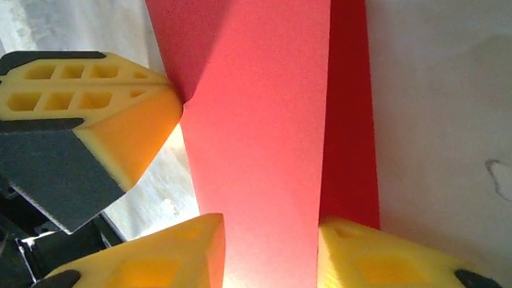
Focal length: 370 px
Question: Relative to the gripper's current aim, how far over and up or down is the paper at 247,3? [centimetres] Return JSON. Positive means right and down.
Answer: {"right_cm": -0.6, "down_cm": -5.0}

Question: With 7 cm more along my pointing direction, would I still be short of the paper at 247,3? Return JSON.
Answer: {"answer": false}

